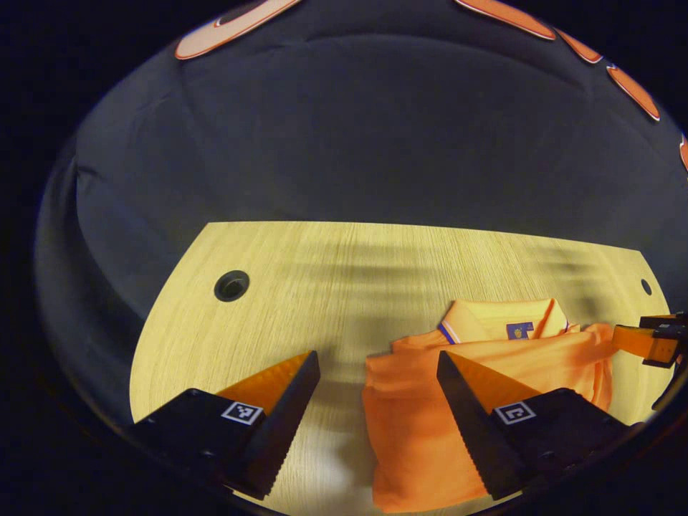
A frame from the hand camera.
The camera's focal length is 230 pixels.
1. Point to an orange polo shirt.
<420, 415>
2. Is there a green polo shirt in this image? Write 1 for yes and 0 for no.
0
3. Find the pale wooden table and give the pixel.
<319, 286>
